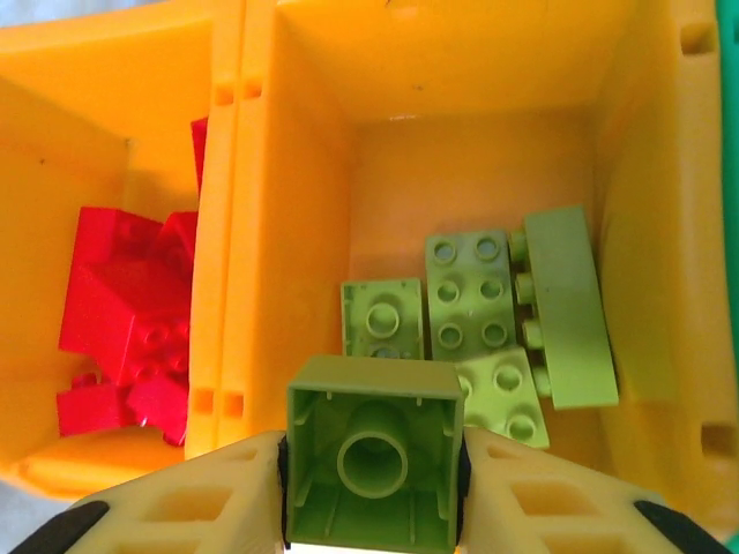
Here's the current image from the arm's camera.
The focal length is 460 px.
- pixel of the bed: not in view
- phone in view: no
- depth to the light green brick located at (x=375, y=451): 9.2 cm
